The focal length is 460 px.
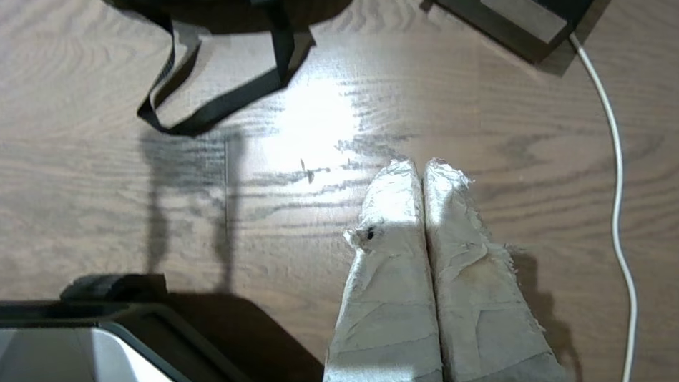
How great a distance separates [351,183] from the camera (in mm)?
593

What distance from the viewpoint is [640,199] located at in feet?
1.778

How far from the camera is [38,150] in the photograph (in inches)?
25.41

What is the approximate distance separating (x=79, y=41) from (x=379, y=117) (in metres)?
0.408

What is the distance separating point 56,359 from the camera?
1.310 feet

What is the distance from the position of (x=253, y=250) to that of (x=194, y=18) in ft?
0.984

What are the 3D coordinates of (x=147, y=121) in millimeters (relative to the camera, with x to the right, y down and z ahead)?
(-247, -90, 623)

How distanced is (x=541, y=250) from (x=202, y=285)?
0.438 meters

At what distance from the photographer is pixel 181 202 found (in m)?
0.621

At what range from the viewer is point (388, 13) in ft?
1.939

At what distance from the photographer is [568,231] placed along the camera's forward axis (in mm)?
554

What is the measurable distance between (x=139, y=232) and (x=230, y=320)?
166mm

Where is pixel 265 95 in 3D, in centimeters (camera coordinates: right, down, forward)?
(-9.4, -12.3, 60.9)

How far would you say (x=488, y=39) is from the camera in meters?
0.573

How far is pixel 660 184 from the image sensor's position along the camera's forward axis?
0.539 metres

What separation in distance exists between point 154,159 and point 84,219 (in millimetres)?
123

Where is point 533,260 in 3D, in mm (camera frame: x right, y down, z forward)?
(244, 87, 560)

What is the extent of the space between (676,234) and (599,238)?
0.095m
